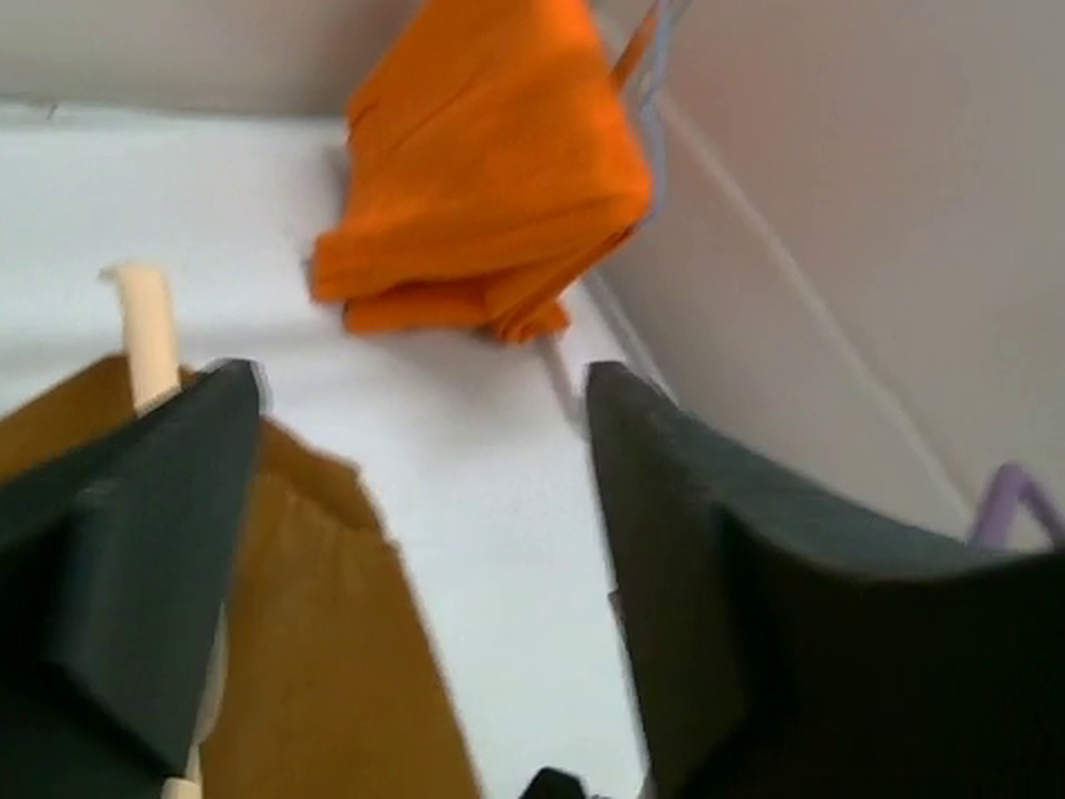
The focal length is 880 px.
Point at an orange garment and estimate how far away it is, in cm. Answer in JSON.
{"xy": [499, 161], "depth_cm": 59.2}
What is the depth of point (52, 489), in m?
0.089
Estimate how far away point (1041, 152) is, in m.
0.553
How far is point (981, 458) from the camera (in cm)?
59.8
